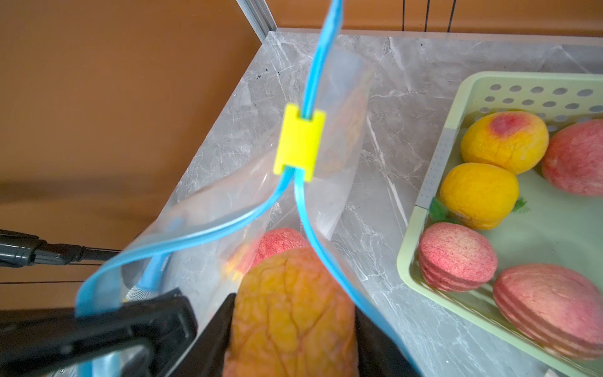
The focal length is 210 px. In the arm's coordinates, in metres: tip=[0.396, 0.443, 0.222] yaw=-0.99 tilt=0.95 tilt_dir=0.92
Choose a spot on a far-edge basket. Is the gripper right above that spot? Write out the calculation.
Far-edge basket: at (424, 202)
Spot straight below the gripper: (296, 304)
Offset right in the picture ≈ 0.074 m
Offset up in the picture ≈ 0.073 m
Picture right, in the arm's axes = (cos(yaw), sin(yaw)) = (cos(-0.99), sin(-0.99)) = (0.549, -0.836)
Picture up, in the arm's axes = (-sin(yaw), cos(yaw)) = (0.836, 0.549)
Move = offset right · picture right + offset up · picture up = 0.074 · (0.549, -0.836) + 0.073 · (0.836, 0.549) = (0.102, -0.022) m
Target = tip + move = (0.396, 0.443) + (0.102, -0.022) = (0.498, 0.421) m
Length of the move = √(0.102² + (-0.022)²) = 0.104 m
Lined up (within 0.02 m)? 0.104 ≥ 0.02, so no
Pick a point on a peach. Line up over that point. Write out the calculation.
Peach: at (294, 294)
Spot straight below the gripper: (296, 304)
Offset right in the picture ≈ 0.009 m
Offset up in the picture ≈ 0.005 m
Picture right, in the arm's axes = (cos(yaw), sin(yaw)) = (cos(-0.99), sin(-0.99)) = (0.549, -0.836)
Picture up, in the arm's axes = (-sin(yaw), cos(yaw)) = (0.836, 0.549)
Move = offset right · picture right + offset up · picture up = 0.009 · (0.549, -0.836) + 0.005 · (0.836, 0.549) = (0.009, -0.005) m
Target = tip + move = (0.396, 0.443) + (0.009, -0.005) = (0.405, 0.438) m
Length of the move = √(0.009² + (-0.005)²) = 0.010 m
Already lined up (within 0.02 m)? 0.010 < 0.02, so yes
